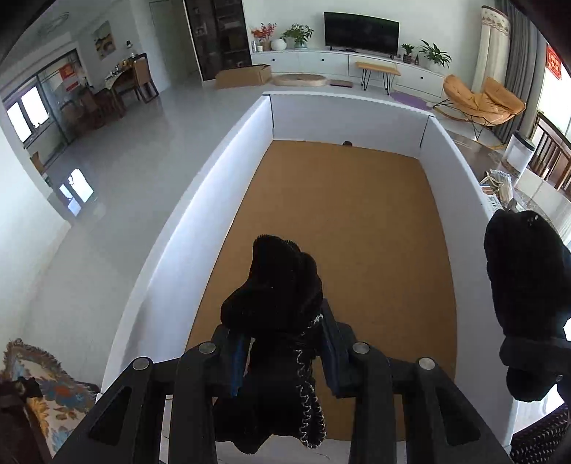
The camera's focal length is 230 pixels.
**Find the distance between point (133, 121) and the camera. No need to be exact. Reply in plain English.**
The distance from the camera to point (133, 121) is 8 feet.

**Of point (452, 168) and point (171, 79), which sits deeper in the scene? Reply in plain English.**
Of point (452, 168) and point (171, 79), the one farther from the camera is point (171, 79).

**Does point (185, 92) appear closer to the camera than point (303, 152) in this picture? (Y/N)**
N

**What depth would a depth sensor at the camera report for point (172, 91)? No need to be exact. Reply in plain English.**
Relative to the camera, point (172, 91) sits at a depth of 9 feet.

**Check whether the distance from the camera to point (471, 265) exceeds 1 foot. (Y/N)**
N

**Estimate the distance that separates point (172, 91) and point (171, 79). No need to be exact. Reply in plain English.**
The distance from point (172, 91) to point (171, 79) is 2 feet.

**Can you measure point (303, 152) to point (185, 92)? No need to be exact. Reply in plain English.**
Measured point to point, point (303, 152) and point (185, 92) are 11 feet apart.

